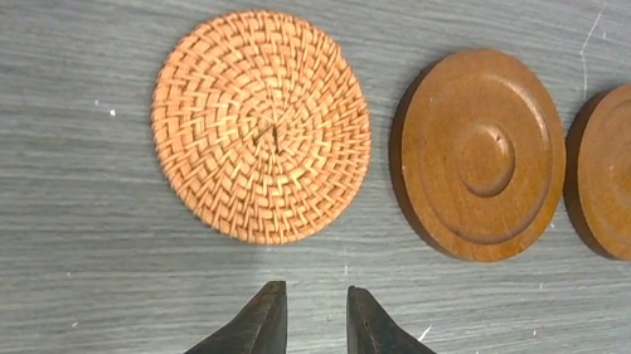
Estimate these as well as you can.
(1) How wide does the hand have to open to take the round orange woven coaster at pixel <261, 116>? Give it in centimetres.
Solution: That'd be about 9.6 cm.
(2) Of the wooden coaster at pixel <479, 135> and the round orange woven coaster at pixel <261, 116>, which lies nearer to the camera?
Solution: That's the round orange woven coaster.
